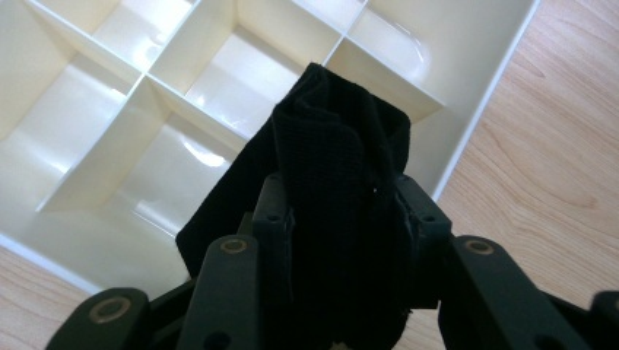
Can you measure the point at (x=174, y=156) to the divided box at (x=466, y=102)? 142mm
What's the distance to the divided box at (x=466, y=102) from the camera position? 129mm
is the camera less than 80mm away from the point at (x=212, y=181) No
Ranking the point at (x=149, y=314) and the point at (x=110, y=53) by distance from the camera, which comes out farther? The point at (x=110, y=53)
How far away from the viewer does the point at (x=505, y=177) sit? 204mm
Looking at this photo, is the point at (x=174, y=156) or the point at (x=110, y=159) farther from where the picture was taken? The point at (x=174, y=156)
